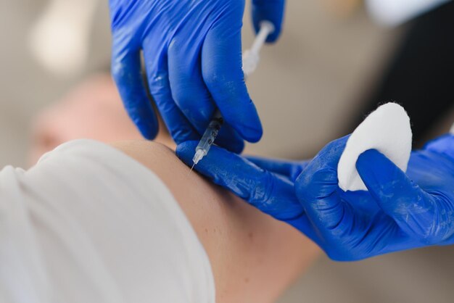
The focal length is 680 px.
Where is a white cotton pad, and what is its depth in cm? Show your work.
Pixel: (378, 138)
Opposite edges: (339, 185), (406, 112)
Size in the image = sqrt((406 - 339)^2 + (185 - 112)^2) = 99 px
True size ≈ 5.2 cm
Depth = focal length * true size / size in the image = 680 * 5.2 / 99 = 35.7 cm
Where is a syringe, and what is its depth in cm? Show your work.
Pixel: (247, 72)
Opposite edges: (191, 169), (270, 22)
Size in the image = sqrt((270 - 191)^2 + (169 - 22)^2) = 167 px
True size ≈ 11.0 cm
Depth = focal length * true size / size in the image = 680 * 11.0 / 167 = 44.8 cm
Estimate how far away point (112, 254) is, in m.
0.308
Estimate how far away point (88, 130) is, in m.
0.618
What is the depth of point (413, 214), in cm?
36.2
